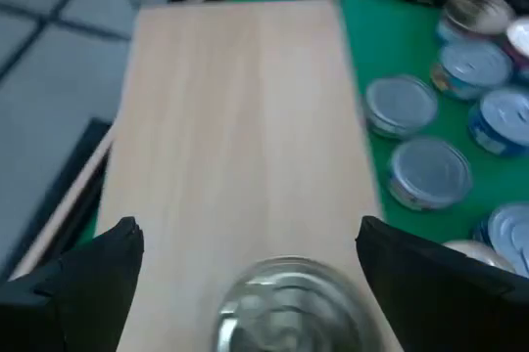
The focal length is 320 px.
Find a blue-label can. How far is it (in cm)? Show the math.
Location: (499, 125)
Edges: (499, 89), (499, 154)
Span in pixels = 154 - 89 = 65 px
True span ≈ 8.2 cm
Distance from the camera = focal length · true span / span in pixels = 320 · 8.2 / 65 = 40.4 cm
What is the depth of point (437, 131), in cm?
40.2
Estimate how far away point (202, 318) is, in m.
0.20
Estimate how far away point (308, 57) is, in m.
0.28
